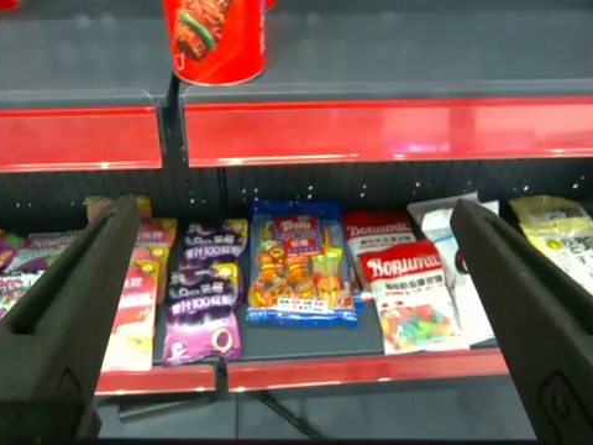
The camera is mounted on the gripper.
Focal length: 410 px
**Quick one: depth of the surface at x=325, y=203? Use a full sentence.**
Measured from the camera, the surface at x=325, y=203 is 716 millimetres away.

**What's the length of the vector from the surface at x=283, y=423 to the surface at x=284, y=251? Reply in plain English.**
Straight-line distance, the surface at x=283, y=423 to the surface at x=284, y=251: 452 millimetres.

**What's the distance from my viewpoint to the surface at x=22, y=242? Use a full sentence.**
Relative to the camera, the surface at x=22, y=242 sits at a depth of 657 millimetres.

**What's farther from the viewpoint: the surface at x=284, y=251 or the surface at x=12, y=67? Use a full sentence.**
Ranking the surface at x=284, y=251 and the surface at x=12, y=67 by depth, the farther comes out as the surface at x=284, y=251.

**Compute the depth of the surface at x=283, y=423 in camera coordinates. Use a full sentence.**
In camera coordinates, the surface at x=283, y=423 has a depth of 861 millimetres.

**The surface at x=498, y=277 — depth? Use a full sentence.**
The surface at x=498, y=277 lies at roughly 102 millimetres from the camera.

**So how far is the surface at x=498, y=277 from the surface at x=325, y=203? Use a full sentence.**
Taking depth into account, the surface at x=498, y=277 and the surface at x=325, y=203 are 615 millimetres apart.

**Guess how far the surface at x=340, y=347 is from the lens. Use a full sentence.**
From the viewpoint of this photo, the surface at x=340, y=347 is 570 millimetres away.

